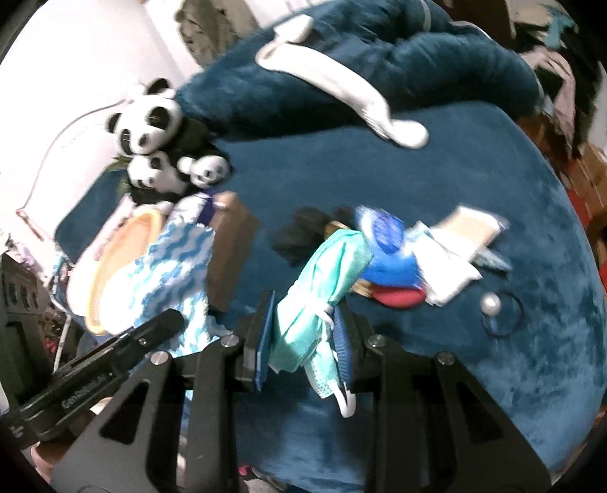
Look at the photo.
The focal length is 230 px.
The camera's distance to the surface at 364,189 comes out to 367mm.
The camera's distance to the teal plush bed at pixel 417,182 comes out to 334mm.
The camera's distance to the surface at 277,151 comes out to 564mm.
The camera's distance to the surface at 240,404 comes out to 224mm.
The camera's distance to the surface at 285,373 comes out to 233mm.
The camera's distance to the surface at 222,290 comes out to 319mm.
The surface at 479,246 lies at roughly 195mm from the camera.
